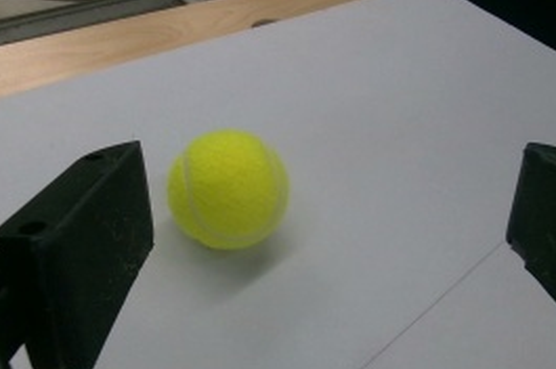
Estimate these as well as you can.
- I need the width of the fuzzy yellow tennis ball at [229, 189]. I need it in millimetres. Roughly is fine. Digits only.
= 63
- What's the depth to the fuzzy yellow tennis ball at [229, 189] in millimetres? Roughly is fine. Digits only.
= 226
